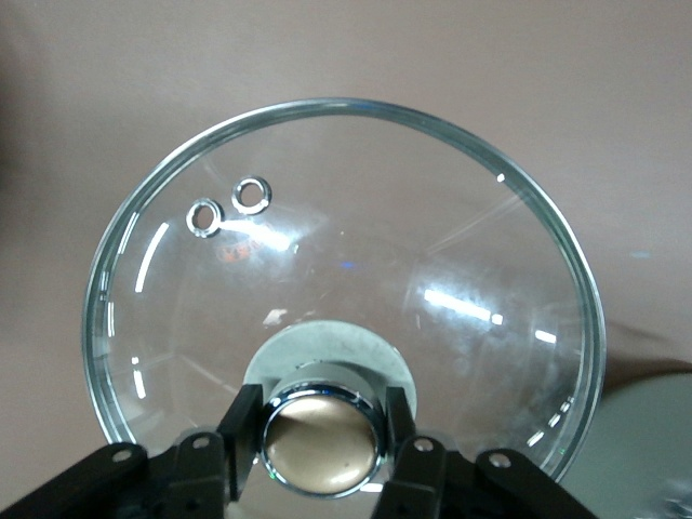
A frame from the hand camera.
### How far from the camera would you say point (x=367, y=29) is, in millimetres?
390 millimetres

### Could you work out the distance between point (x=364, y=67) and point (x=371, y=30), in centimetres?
3.3 centimetres

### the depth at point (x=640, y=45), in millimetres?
373 millimetres

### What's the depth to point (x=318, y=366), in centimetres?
15.1 centimetres

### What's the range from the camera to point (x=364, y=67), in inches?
15.6 inches

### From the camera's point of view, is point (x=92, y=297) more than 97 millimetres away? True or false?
true

